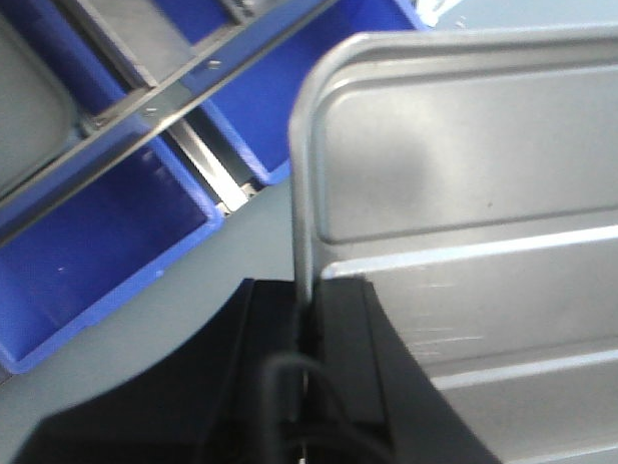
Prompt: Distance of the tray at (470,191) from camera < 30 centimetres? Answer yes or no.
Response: yes

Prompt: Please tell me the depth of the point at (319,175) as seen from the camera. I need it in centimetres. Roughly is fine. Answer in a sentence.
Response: The camera sees the point at (319,175) at a depth of 13 centimetres.

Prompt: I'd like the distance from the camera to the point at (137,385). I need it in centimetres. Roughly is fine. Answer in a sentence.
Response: Seen from the camera, the point at (137,385) lies at a depth of 7 centimetres.

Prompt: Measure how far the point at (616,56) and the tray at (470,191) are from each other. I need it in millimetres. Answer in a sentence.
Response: Taking depth into account, the point at (616,56) and the tray at (470,191) are 54 millimetres apart.

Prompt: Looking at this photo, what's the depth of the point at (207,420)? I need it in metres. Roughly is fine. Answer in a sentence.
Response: The camera sees the point at (207,420) at a depth of 0.06 metres.

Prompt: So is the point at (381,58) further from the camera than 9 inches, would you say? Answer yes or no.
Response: no

